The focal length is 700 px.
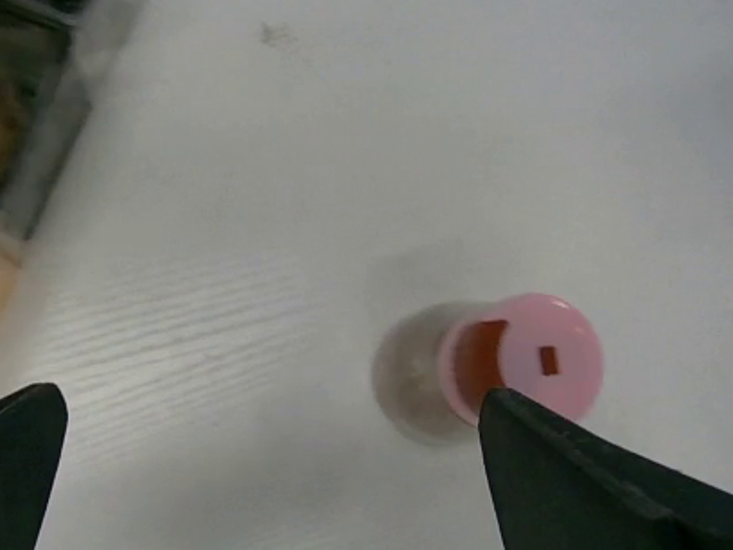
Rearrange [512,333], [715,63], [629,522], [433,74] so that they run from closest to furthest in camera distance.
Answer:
[629,522] < [512,333] < [433,74] < [715,63]

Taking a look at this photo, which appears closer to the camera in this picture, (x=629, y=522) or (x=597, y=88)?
(x=629, y=522)

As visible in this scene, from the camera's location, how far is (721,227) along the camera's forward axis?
0.379 m

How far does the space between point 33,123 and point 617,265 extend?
10.86 inches

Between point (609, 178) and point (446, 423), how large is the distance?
15.1cm

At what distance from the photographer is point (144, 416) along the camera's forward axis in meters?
0.302

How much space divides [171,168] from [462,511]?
209 millimetres

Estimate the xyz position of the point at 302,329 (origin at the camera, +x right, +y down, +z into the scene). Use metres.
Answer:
(-0.030, 0.026, 0.324)

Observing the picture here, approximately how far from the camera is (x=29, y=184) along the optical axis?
275mm

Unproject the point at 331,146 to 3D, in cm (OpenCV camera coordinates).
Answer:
(-1.8, -6.2, 34.4)

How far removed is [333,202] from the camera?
0.339 meters

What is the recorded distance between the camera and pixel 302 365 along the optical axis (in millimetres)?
321

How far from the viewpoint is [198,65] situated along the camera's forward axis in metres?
0.338

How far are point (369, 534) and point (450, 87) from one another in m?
0.220

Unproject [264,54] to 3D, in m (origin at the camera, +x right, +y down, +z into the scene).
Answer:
(-0.050, -0.107, 0.346)

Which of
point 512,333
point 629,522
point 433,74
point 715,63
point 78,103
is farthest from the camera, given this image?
point 715,63

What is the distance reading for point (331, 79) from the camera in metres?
0.351

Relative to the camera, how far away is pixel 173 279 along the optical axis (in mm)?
316

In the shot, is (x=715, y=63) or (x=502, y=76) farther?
(x=715, y=63)

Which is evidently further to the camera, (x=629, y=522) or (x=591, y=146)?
(x=591, y=146)

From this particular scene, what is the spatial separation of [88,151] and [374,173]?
5.33 inches

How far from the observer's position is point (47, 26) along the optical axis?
26.4cm
